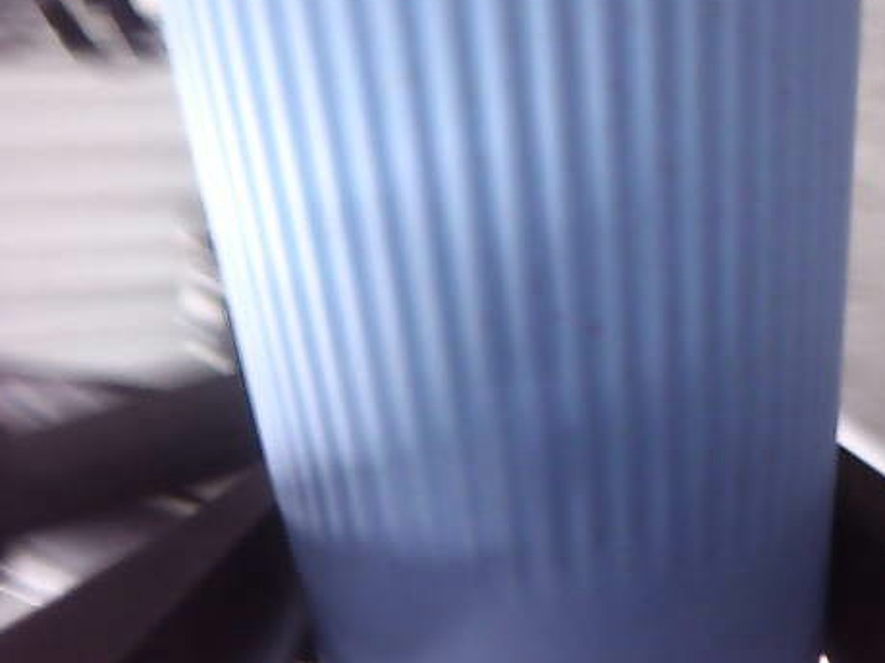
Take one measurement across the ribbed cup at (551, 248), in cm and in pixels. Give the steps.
Real size ≈ 5.9 cm
Opposite edges: (214, 248), (845, 248)
Size in pixels = 845 - 214 = 631 px
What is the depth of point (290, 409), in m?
0.08
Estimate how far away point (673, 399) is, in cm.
7.3
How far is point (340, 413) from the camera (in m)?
0.08
